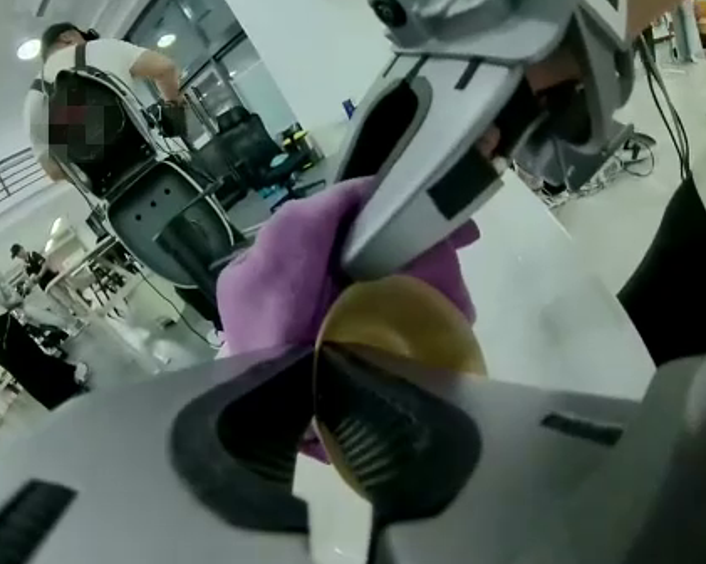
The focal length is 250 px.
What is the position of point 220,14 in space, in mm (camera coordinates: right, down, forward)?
(-1707, -3538, 1855)

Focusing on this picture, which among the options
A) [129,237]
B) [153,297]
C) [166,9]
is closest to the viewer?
[129,237]

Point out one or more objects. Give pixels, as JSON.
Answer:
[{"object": "purple cloth", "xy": [277, 271]}, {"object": "small yellow bowl", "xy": [399, 328]}]

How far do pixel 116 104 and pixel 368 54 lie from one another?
2872 mm

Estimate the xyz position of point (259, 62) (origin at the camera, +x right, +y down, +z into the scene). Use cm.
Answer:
(-122.3, -295.1, 243.2)

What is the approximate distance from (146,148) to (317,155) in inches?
111.28

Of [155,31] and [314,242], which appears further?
[155,31]

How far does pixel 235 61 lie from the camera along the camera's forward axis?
239.9 centimetres

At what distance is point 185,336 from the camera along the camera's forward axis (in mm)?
1282

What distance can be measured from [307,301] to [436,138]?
0.085 meters

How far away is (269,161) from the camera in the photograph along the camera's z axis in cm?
184.1

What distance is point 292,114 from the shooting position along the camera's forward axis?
2.916 m

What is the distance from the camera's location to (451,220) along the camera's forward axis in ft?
0.303

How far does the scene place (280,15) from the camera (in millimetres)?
1812

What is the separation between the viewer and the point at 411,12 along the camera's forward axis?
0.077 metres

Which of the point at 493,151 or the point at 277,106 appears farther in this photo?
the point at 277,106

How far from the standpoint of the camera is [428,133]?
8.5 cm

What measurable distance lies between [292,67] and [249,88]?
2.923 ft
